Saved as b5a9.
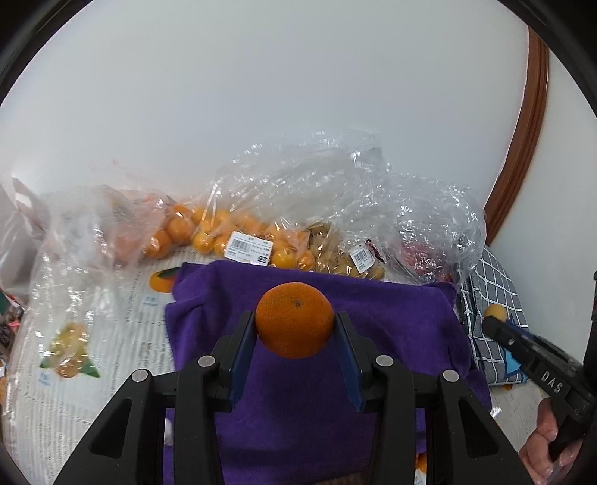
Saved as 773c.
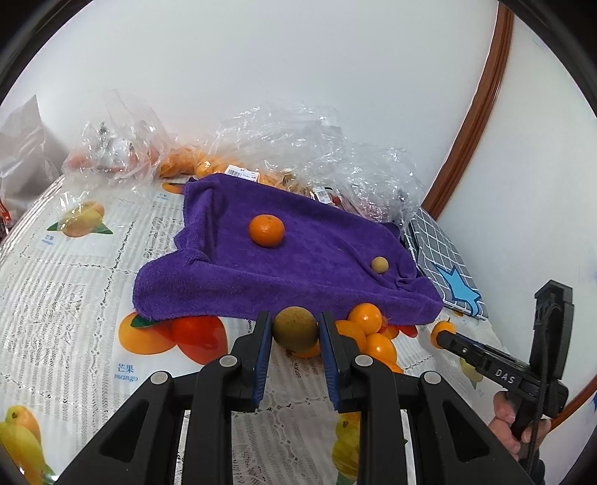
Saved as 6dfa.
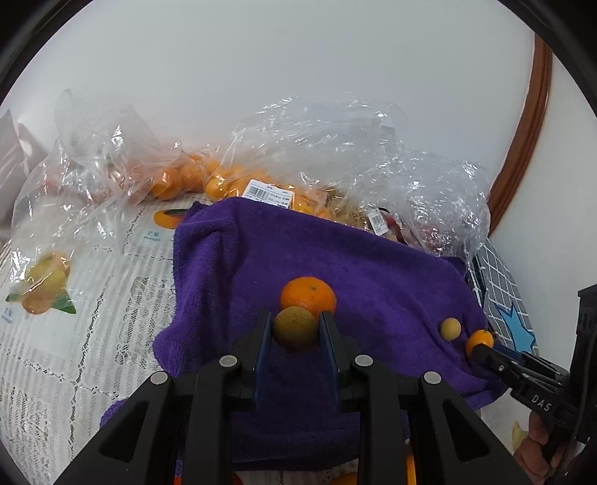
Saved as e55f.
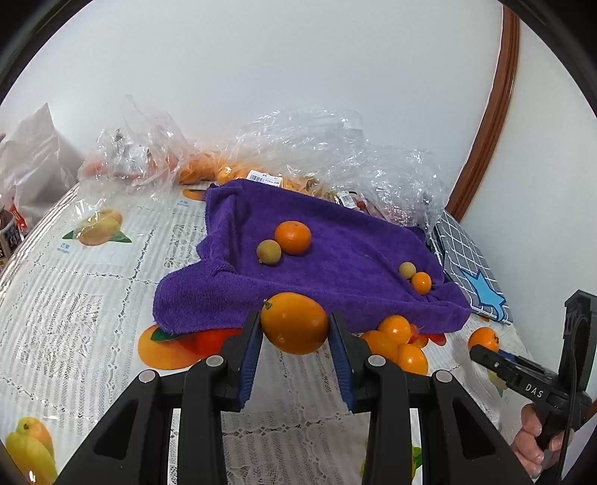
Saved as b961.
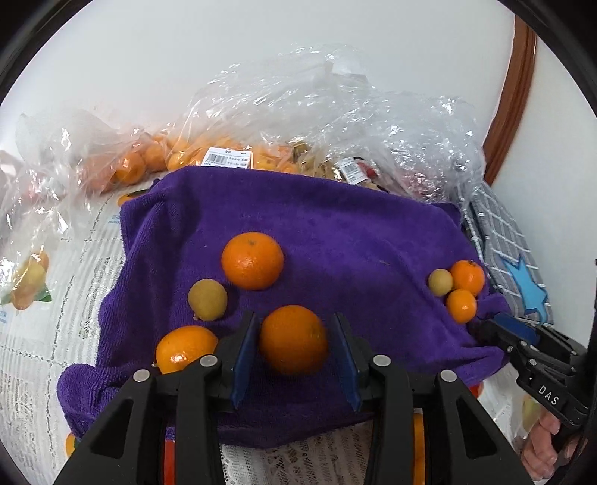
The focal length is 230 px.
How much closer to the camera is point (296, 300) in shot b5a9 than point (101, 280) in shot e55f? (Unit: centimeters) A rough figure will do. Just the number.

3

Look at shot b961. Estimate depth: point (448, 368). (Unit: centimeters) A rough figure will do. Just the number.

13

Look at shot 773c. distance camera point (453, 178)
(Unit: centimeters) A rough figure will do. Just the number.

61

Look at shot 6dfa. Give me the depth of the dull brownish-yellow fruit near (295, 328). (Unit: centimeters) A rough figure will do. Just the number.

11

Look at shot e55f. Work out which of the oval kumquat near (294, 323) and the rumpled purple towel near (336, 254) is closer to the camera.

oval kumquat

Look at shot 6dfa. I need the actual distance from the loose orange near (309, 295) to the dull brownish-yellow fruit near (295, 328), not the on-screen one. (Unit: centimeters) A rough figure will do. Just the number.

5

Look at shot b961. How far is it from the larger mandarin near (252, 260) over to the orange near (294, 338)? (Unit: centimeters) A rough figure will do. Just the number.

6

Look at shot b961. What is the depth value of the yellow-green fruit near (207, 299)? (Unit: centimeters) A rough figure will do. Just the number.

12

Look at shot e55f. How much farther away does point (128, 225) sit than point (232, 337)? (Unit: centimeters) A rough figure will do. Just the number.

11

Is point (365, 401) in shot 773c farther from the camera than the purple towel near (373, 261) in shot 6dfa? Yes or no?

no

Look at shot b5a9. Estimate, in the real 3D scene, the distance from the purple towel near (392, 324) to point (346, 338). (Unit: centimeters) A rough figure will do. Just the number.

21

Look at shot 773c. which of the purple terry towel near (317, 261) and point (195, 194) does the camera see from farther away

purple terry towel near (317, 261)

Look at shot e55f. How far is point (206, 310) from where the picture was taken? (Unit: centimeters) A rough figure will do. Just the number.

15

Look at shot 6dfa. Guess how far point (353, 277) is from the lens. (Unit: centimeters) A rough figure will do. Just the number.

24

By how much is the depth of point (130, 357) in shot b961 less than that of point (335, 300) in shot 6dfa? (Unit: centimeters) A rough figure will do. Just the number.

8

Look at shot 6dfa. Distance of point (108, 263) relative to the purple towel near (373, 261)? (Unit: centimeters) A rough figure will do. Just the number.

28

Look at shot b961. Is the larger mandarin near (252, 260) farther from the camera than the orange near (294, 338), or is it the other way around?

larger mandarin

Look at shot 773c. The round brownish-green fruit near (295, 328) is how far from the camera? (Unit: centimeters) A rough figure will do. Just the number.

11

